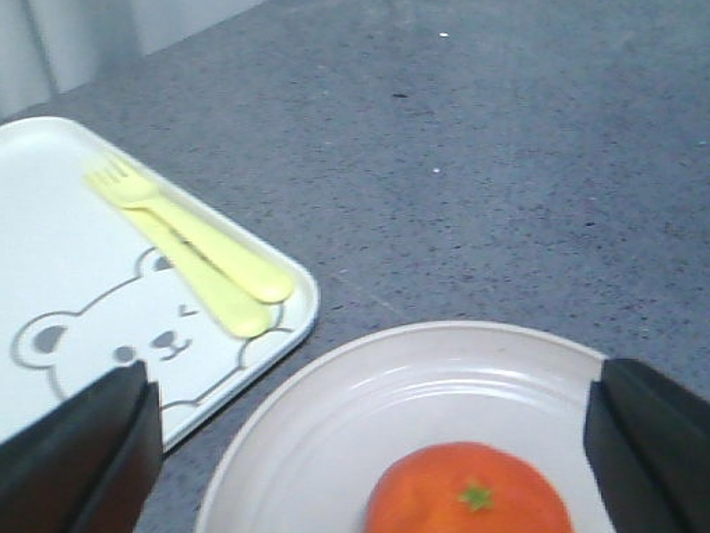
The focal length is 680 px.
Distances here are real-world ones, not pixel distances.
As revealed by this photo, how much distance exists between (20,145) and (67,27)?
105 mm

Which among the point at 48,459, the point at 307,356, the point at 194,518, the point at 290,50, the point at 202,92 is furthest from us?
the point at 290,50

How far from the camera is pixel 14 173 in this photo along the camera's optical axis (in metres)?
0.420

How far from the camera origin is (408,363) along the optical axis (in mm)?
293

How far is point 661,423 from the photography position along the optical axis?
0.283 ft

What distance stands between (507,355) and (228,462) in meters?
0.122

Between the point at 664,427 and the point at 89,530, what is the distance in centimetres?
7.2

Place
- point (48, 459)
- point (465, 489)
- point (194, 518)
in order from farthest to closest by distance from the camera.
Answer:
1. point (194, 518)
2. point (465, 489)
3. point (48, 459)

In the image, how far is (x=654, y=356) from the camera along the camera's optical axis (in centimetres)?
31.5

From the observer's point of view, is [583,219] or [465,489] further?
[583,219]

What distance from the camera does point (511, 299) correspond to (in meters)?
0.343

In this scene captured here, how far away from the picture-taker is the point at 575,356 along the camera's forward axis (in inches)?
11.14

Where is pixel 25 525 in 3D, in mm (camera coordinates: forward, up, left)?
(73, -27, 34)

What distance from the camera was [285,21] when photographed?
0.578 meters

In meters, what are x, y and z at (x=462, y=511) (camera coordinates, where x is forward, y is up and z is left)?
(0.204, -0.072, -0.032)

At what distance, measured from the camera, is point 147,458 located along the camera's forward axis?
0.103 m

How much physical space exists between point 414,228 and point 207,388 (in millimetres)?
147

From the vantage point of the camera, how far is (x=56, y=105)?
0.483 metres

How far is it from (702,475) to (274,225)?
12.76 inches

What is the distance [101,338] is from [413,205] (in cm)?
18.2

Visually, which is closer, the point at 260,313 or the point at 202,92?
the point at 260,313

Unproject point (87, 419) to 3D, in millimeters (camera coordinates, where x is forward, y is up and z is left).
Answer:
(86, -19, 33)

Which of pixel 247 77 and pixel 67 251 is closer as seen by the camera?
pixel 67 251
